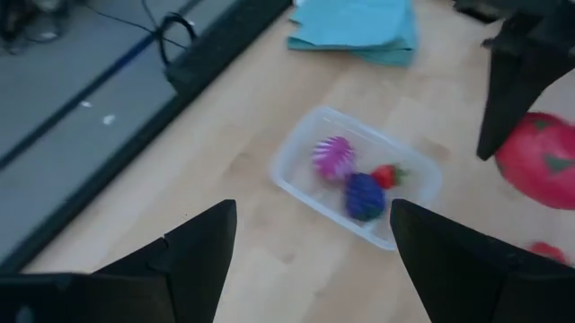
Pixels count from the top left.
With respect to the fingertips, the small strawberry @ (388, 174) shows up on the right side of the frame.
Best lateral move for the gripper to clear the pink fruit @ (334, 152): left.
